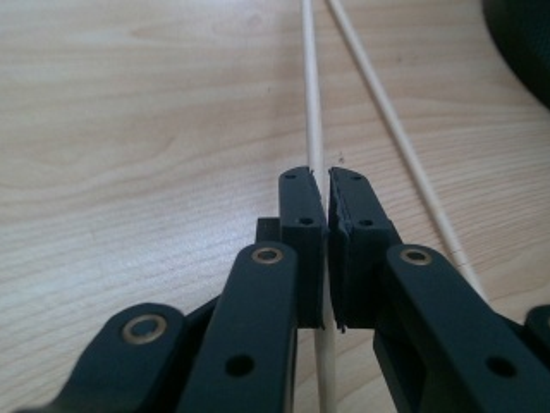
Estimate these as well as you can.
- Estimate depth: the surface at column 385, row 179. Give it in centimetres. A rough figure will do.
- 18 cm from the camera.
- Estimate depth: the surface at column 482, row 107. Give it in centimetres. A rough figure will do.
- 21 cm from the camera.
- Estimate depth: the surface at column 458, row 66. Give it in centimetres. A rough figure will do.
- 21 cm from the camera.
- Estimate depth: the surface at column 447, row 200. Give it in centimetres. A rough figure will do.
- 18 cm from the camera.
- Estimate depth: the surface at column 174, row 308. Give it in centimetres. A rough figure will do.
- 7 cm from the camera.
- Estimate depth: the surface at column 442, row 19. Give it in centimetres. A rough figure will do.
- 23 cm from the camera.
